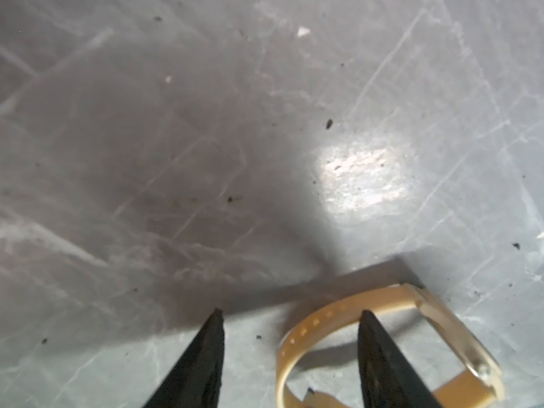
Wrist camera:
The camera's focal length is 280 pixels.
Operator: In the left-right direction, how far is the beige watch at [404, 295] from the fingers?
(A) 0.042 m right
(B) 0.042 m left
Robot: A
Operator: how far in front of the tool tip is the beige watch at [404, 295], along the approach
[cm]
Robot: 1.1 cm
